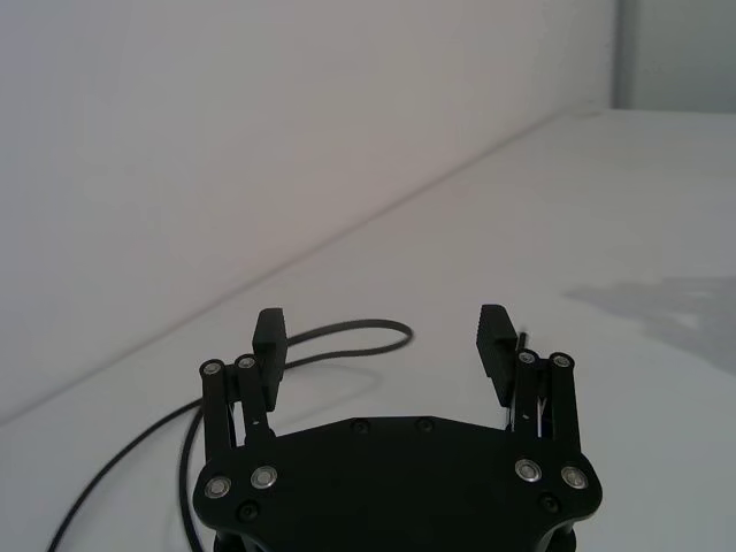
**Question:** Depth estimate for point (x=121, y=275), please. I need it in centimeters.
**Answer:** Estimated at 42.4 centimeters.

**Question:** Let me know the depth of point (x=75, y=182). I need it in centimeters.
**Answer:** Roughly 37.7 centimeters.

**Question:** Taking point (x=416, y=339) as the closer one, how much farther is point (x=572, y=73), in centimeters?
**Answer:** by 44.7 centimeters

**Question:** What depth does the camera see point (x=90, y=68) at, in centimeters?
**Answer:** Somewhere near 36.1 centimeters.

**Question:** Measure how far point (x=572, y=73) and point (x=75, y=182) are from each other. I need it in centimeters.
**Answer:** It comes to 85.1 centimeters.

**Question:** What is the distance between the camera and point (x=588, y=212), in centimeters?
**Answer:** 50.4 centimeters from the camera.

